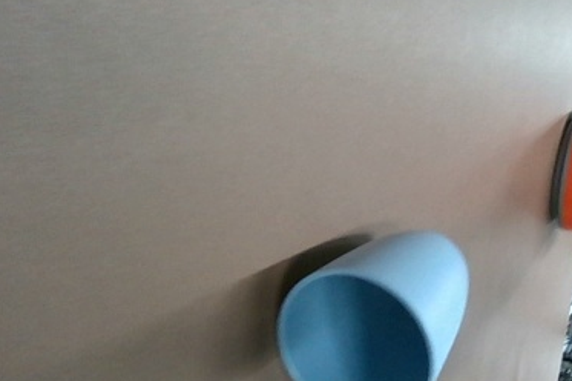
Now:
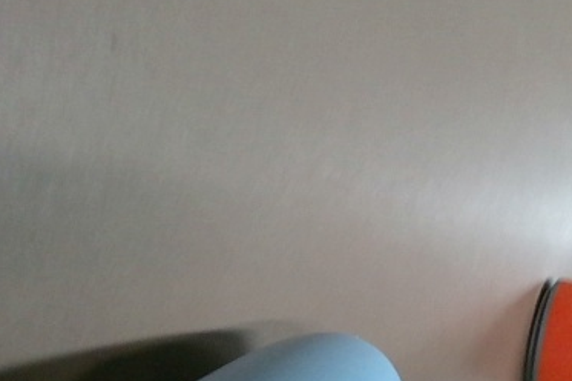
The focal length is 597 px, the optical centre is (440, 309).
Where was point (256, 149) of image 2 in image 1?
[347, 32]
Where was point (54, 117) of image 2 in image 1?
[244, 34]
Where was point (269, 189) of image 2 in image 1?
[356, 62]
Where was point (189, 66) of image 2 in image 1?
out of view
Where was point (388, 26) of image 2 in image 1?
out of view
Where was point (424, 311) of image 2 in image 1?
[465, 148]
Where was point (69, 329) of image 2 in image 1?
[261, 174]
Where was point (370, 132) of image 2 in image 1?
[420, 0]
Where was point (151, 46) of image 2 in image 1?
out of view
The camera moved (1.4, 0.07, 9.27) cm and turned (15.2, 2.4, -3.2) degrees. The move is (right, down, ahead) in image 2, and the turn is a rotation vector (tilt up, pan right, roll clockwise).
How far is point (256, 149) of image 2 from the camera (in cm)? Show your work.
In image 1: (347, 32)
Lens distortion: small
Without the rotation = (347, 32) rotated by (-15.2, -2.4, 3.2) degrees = (340, 201)
Parallax in x = 340 - 256 = 84 px
Pixels from centre = 340 - 440 = -100 px
Depth = (focal length * move right - pixels from centre * move ahead) / parallax = (597 * 1.4 - (-100) * 9.27) / 84 = (835.8 - (-927)) / 84 = 1762.8 / 84 = 21.0 cm
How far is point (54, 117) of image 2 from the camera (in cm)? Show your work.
In image 1: (244, 34)
Lens distortion: small
Without the rotation = (244, 34) rotated by (-15.2, -2.4, 3.2) degrees = (244, 196)
Parallax in x = 244 - 54 = 190 px
Pixels from centre = 244 - 440 = -196 px
Depth = (focal length * move right - pixels from centre * move ahead) / parallax = (597 * 1.4 - (-196) * 9.27) / 190 = (835.8 - (-1816.92)) / 190 = 2652.72 / 190 = 14.0 cm
